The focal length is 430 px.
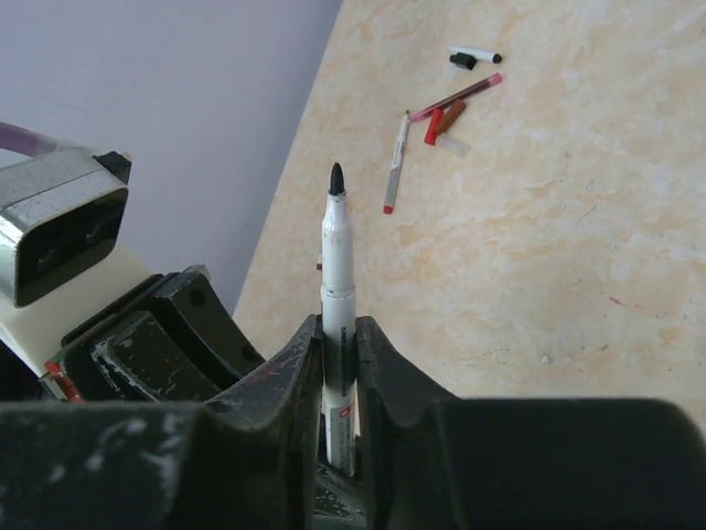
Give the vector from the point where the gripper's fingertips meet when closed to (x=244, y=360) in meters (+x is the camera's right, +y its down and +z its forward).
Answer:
(-0.041, 0.018, 0.030)

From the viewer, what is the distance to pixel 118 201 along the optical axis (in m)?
0.150

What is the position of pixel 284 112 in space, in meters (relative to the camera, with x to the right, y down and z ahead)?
(-0.124, -0.281, 0.775)

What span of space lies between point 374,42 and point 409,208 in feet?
0.986

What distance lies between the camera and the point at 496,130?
43.3cm

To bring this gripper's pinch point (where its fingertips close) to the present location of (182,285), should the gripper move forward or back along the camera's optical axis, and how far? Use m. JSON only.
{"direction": "forward", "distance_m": 0.022}

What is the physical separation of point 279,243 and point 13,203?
0.555m

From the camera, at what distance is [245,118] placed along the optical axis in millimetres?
737

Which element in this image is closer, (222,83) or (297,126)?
(222,83)

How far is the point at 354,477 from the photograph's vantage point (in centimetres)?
16.6

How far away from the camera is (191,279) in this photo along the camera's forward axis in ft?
0.575

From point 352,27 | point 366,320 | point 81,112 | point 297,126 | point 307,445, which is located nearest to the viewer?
point 307,445

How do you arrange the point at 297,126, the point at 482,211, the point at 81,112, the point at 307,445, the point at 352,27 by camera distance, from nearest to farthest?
the point at 307,445
the point at 482,211
the point at 81,112
the point at 352,27
the point at 297,126

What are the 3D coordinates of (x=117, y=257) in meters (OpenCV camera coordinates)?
(-0.096, -0.004, 0.176)

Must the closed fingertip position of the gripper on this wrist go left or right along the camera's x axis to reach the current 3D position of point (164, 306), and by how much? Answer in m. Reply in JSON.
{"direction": "left", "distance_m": 0.070}

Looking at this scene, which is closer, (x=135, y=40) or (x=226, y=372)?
(x=226, y=372)

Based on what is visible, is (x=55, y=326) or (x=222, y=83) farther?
(x=222, y=83)

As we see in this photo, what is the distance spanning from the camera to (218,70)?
2.283 ft

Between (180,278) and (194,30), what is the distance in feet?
2.089

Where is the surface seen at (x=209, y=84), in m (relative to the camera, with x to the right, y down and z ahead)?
(-0.231, -0.296, 0.690)

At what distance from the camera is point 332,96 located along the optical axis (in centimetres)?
67.7

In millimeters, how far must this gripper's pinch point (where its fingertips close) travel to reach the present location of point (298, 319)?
449

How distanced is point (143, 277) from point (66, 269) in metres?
0.033

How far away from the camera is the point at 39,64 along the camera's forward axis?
558 millimetres

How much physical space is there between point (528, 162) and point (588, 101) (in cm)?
6.9

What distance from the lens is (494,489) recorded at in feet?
0.103

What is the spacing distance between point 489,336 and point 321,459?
0.257 m
